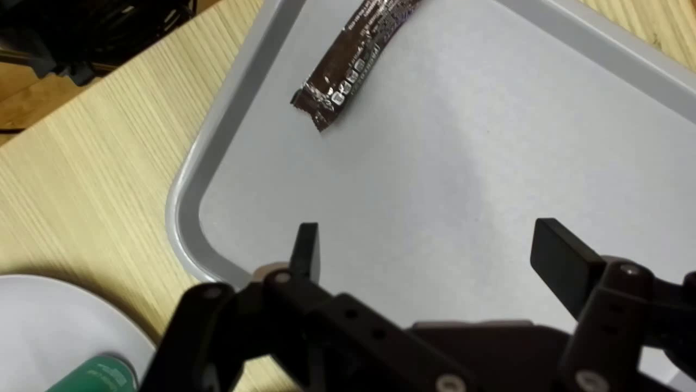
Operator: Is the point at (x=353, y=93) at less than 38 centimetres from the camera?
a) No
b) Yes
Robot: b) Yes
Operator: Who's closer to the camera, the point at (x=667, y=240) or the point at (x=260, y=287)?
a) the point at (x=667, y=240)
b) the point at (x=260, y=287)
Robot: b) the point at (x=260, y=287)
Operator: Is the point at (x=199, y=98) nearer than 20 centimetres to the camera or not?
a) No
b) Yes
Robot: a) No
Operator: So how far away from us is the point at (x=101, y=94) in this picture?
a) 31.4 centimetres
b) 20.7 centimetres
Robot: a) 31.4 centimetres
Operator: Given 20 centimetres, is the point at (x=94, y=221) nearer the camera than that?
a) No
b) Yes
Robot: a) No
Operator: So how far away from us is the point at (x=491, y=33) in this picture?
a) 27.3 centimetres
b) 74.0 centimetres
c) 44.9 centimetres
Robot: a) 27.3 centimetres
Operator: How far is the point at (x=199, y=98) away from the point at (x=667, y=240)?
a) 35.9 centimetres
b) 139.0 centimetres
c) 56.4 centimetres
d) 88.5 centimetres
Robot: a) 35.9 centimetres
